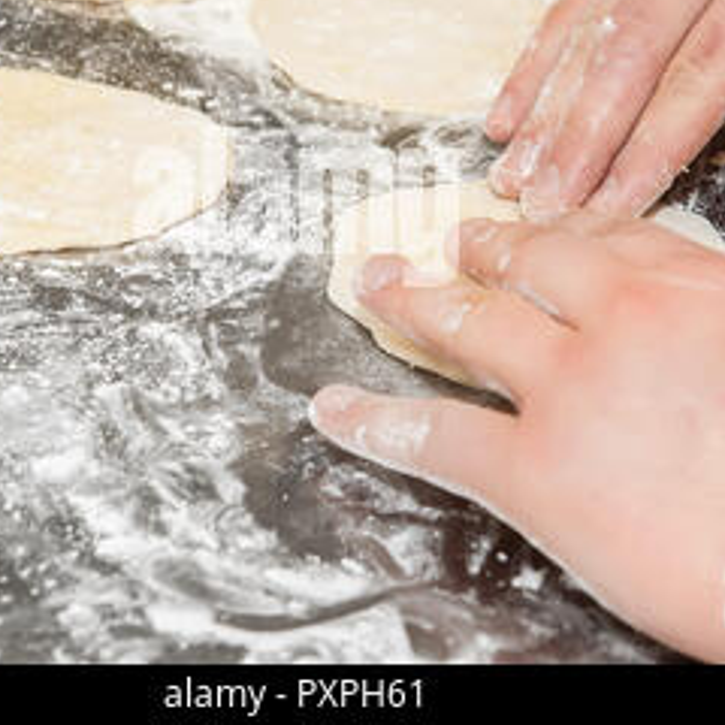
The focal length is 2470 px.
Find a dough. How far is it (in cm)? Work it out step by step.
Pixel: (427, 249)
Opposite edges: (333, 264), (705, 219)
Span in the image = sqrt((705 - 333)**2 + (264 - 219)**2) = 375 px
Real span ~ 11.3 cm
Distance from the camera = focal length * real span / span in the image = 2470 * 11.3 / 375 = 74.4 cm
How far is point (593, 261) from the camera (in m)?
0.655
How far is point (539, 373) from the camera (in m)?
0.638
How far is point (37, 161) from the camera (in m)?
0.760
